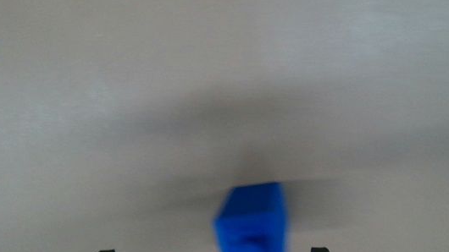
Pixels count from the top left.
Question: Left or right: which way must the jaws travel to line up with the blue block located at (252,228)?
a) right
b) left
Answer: a) right

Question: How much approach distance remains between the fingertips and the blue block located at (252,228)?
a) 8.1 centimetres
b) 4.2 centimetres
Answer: a) 8.1 centimetres

